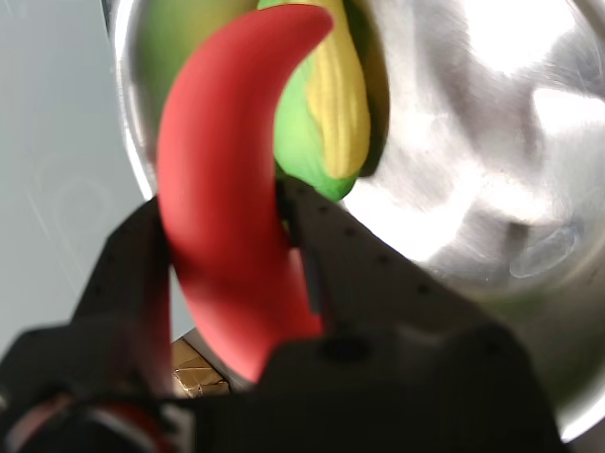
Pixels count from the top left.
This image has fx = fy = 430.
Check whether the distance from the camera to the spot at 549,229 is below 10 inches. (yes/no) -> Yes.
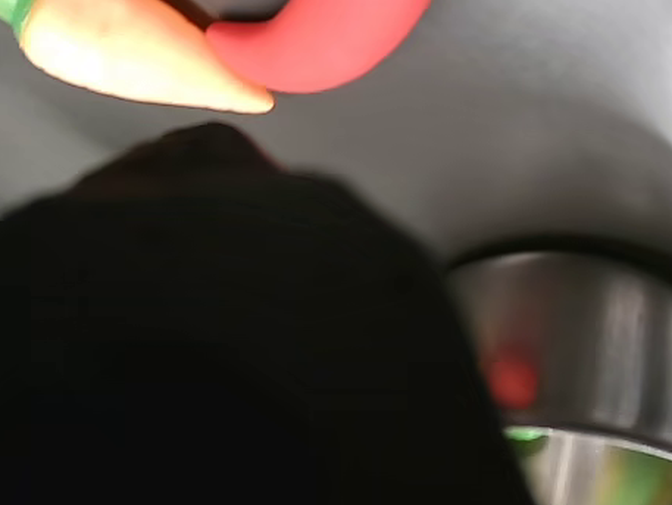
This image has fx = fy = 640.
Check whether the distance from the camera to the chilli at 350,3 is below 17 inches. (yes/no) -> Yes.
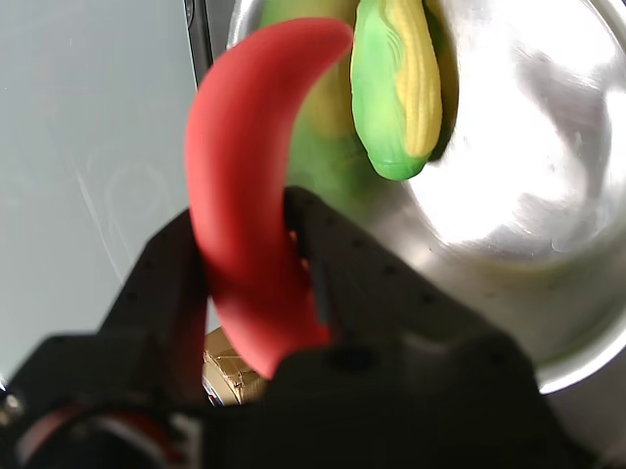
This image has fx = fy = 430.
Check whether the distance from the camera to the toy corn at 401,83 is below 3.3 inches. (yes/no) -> No.
